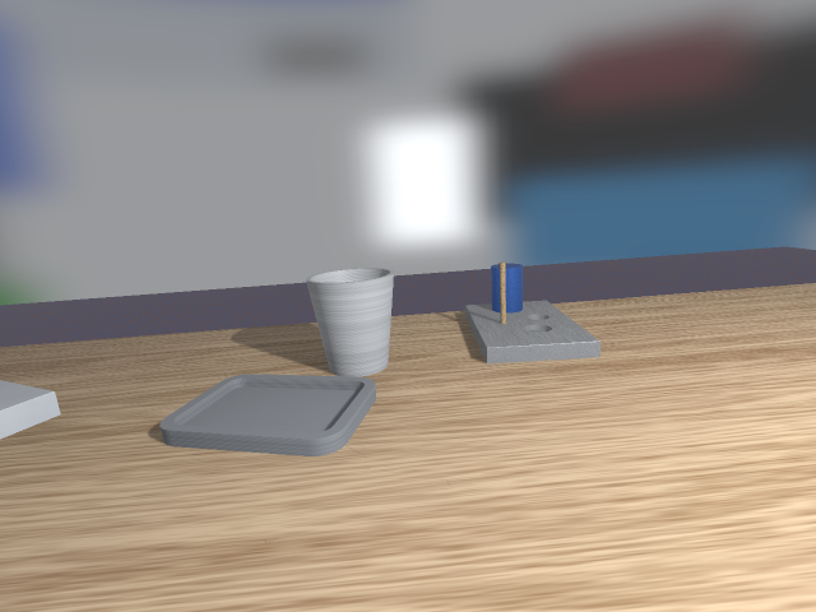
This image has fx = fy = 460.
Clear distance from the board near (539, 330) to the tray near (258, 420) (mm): 96
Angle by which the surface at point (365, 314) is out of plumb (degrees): 8
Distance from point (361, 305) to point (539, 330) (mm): 170
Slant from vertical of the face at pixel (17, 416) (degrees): 0
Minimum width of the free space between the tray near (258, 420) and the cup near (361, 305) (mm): 21
